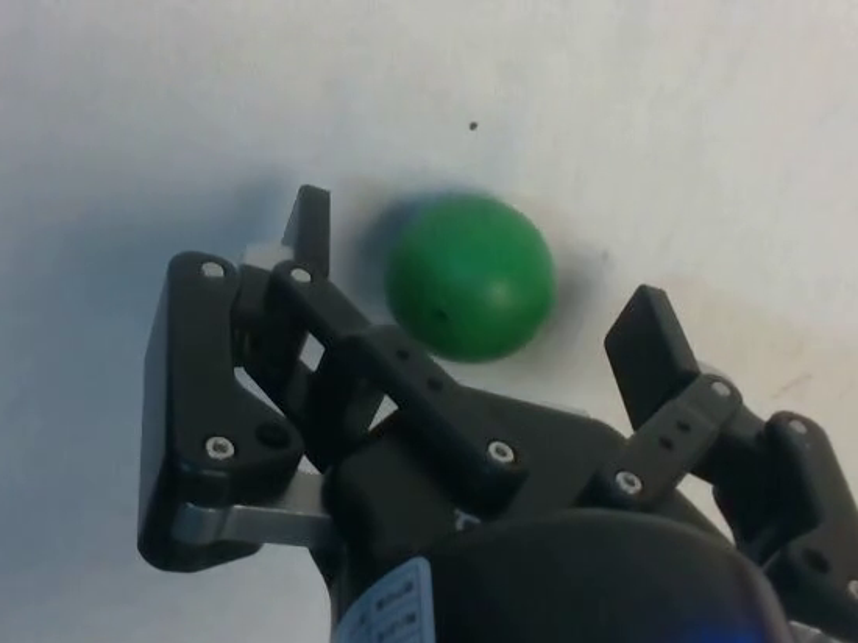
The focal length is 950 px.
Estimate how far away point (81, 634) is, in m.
0.381
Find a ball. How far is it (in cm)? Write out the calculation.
Position in the image: (471, 278)
Edges: (384, 277), (556, 277)
Size in the image = 556 - 384 = 172 px
Physical size ≈ 4.4 cm
Depth = focal length × physical size / size in the image = 950 × 4.4 / 172 = 24.3 cm
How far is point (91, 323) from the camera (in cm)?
28.5
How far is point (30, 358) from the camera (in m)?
0.293
